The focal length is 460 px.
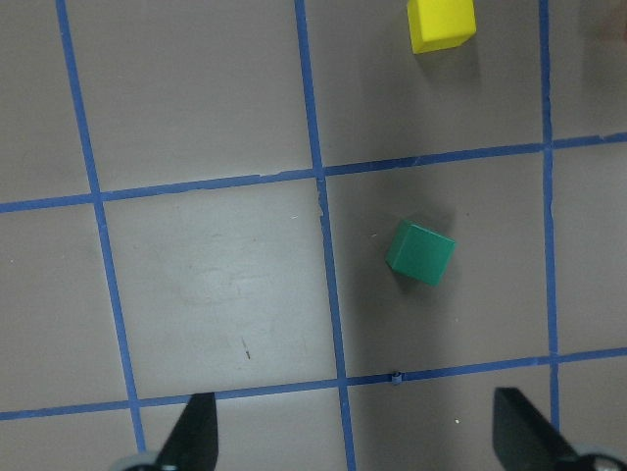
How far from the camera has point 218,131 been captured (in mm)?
471

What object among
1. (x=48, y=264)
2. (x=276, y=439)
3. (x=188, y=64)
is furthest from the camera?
(x=276, y=439)

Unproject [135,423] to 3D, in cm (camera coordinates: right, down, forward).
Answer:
(-21.4, 21.7, 52.7)

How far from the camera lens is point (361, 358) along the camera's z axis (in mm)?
517

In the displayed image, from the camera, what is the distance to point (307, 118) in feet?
1.538

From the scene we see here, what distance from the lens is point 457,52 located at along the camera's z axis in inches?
18.00

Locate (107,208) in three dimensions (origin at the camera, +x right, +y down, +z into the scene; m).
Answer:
(-0.227, -0.029, 0.485)

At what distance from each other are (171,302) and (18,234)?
17.8 centimetres

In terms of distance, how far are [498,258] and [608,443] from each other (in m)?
0.266

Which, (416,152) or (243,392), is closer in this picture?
(416,152)

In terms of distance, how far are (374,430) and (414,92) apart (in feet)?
1.242

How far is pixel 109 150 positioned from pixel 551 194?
46.5 cm

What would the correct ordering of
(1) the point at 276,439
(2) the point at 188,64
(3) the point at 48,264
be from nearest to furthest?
1. (2) the point at 188,64
2. (3) the point at 48,264
3. (1) the point at 276,439

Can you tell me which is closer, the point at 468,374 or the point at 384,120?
the point at 384,120

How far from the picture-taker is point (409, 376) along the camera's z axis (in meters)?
0.520

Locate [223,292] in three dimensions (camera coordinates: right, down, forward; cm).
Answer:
(-10.7, 6.3, 50.2)

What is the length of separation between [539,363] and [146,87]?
0.518m

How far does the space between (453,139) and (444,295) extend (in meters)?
0.168

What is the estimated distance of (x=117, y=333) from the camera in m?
0.510

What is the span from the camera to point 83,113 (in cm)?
46.6

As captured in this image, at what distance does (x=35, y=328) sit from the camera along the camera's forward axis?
19.98 inches

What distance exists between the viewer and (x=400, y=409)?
0.528 m

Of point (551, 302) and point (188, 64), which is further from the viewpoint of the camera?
point (551, 302)
